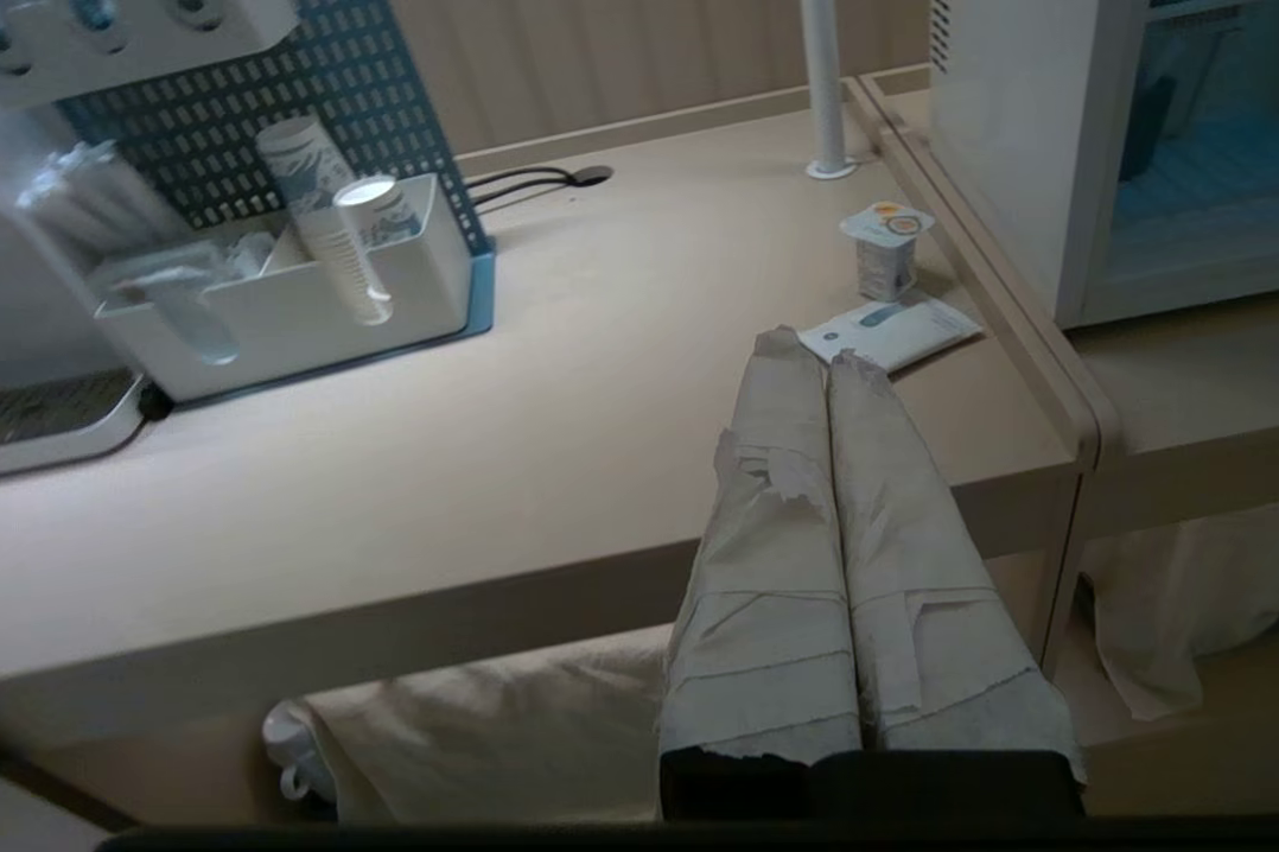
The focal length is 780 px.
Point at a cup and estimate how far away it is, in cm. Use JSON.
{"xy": [375, 209], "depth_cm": 65.2}
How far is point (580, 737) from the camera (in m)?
0.85
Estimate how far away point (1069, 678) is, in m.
0.91
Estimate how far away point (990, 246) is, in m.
0.66
